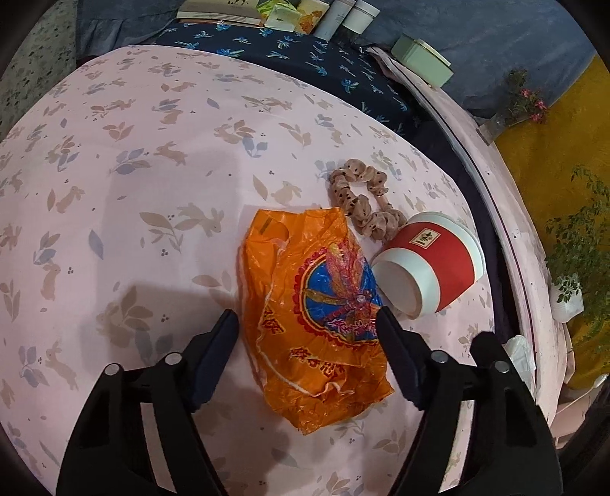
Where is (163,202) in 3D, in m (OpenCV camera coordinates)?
(-0.088, -0.028, 0.124)

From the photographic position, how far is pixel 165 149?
137 millimetres

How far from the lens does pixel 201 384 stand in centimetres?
6.5

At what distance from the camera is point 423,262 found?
0.137 meters

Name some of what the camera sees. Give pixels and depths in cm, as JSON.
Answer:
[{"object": "plastic bag", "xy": [305, 317], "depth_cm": 12.0}, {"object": "dotted beige scrunchie", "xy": [362, 202], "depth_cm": 18.0}, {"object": "pink rabbit-print bed", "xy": [134, 210], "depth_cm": 11.3}]

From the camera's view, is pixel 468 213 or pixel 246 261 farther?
pixel 468 213

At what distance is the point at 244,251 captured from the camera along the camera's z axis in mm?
124

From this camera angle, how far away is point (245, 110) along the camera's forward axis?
0.186 metres

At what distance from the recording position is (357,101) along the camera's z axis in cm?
46.8

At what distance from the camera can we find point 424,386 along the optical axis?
0.062m

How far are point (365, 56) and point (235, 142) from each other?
79.3cm

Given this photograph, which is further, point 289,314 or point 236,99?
point 236,99

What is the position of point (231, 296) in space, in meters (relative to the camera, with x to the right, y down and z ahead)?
(-0.041, 0.027, 0.122)

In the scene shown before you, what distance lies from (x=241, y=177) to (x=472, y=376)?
0.172 metres

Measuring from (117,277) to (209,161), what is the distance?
0.099 meters

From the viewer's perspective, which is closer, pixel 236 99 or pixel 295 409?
pixel 295 409

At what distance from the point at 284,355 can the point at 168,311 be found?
0.064 metres

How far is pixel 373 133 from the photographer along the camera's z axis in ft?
0.868
